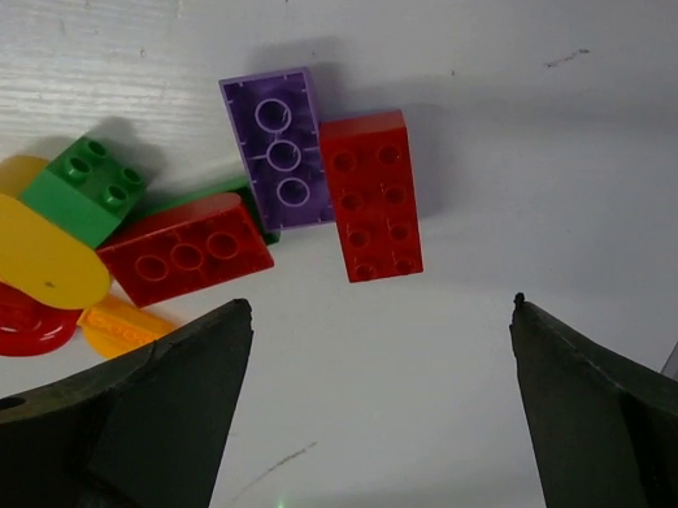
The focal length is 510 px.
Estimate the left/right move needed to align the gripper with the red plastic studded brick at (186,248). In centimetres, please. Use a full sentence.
The left-right offset of the red plastic studded brick at (186,248) with respect to the end effector is 8.1 cm left.
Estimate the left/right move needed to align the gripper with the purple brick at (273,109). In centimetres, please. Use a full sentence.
The left-right offset of the purple brick at (273,109) with respect to the end effector is 4.2 cm left.
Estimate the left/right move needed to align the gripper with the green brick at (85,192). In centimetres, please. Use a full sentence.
The left-right offset of the green brick at (85,192) with respect to the end effector is 11.2 cm left.
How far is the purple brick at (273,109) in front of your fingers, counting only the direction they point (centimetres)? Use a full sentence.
The along-axis distance from the fingertips to the purple brick at (273,109) works out to 8.0 cm.
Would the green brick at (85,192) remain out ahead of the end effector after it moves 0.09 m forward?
No.
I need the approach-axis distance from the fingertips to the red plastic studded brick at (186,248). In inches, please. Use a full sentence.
The fingertips would draw even with the red plastic studded brick at (186,248) after a forward move of 2.0 in.
